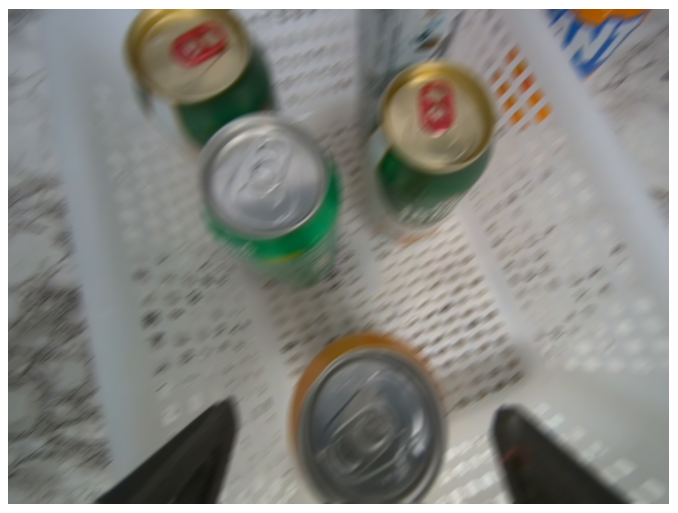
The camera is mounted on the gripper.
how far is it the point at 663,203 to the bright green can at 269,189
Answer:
About 352 mm
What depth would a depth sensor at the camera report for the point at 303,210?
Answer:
About 120 mm
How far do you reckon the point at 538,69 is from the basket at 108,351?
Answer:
About 252 mm
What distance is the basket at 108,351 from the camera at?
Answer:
About 121 mm
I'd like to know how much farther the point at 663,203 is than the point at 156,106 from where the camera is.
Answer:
About 97 mm
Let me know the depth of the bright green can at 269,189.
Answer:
About 119 mm
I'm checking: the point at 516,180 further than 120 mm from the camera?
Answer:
Yes
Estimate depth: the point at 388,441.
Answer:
About 99 mm
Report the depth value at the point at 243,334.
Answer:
About 216 mm
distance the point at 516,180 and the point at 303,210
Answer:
About 155 mm
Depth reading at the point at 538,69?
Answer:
About 152 mm
